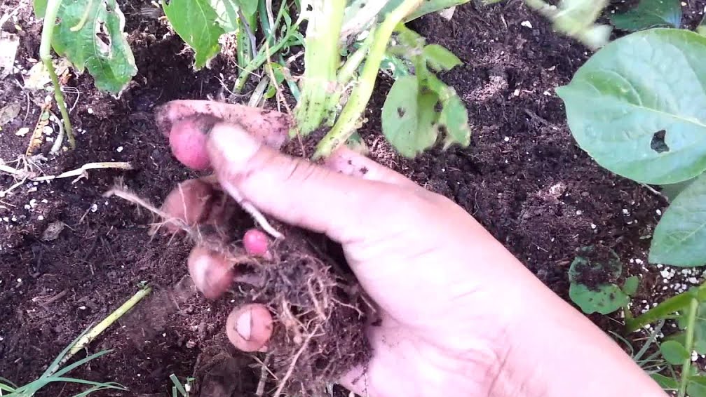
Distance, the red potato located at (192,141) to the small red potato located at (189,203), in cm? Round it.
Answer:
approx. 3 cm
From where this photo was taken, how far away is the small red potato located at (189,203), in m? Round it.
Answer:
approx. 0.30 m
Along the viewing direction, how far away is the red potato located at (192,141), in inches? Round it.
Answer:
approx. 11 in
